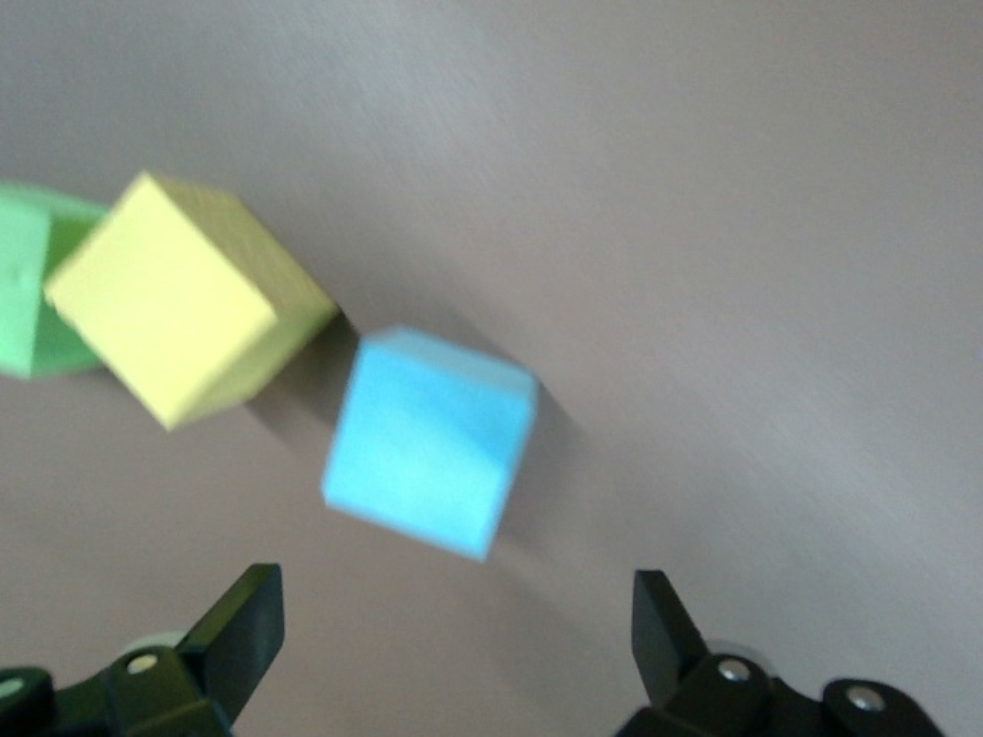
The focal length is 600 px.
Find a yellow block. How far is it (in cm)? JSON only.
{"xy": [178, 290], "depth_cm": 20.1}
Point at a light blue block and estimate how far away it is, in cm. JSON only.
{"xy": [438, 415], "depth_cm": 20.3}
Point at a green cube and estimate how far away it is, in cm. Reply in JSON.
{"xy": [42, 221], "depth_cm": 20.4}
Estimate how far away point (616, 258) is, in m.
0.246
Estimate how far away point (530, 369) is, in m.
0.257
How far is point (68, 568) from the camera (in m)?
0.293
